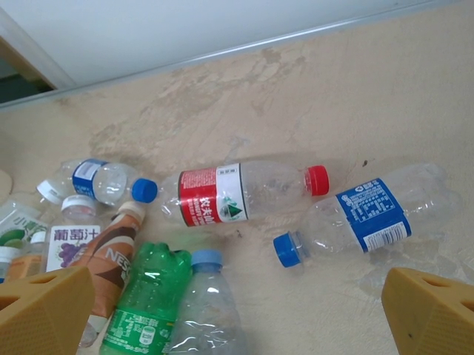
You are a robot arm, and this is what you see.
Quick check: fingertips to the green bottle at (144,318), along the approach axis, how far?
roughly 0.103 m
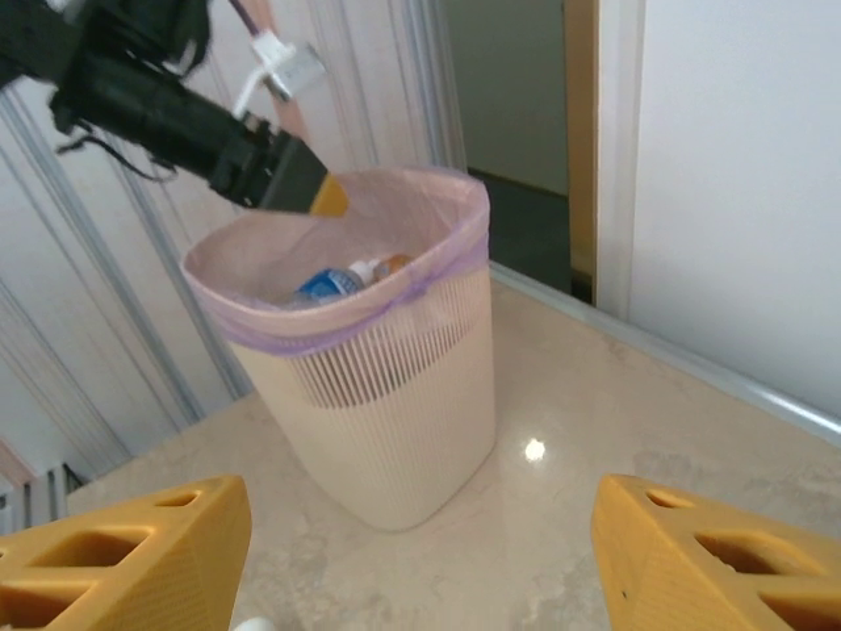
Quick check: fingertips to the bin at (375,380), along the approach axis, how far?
roughly 0.265 m
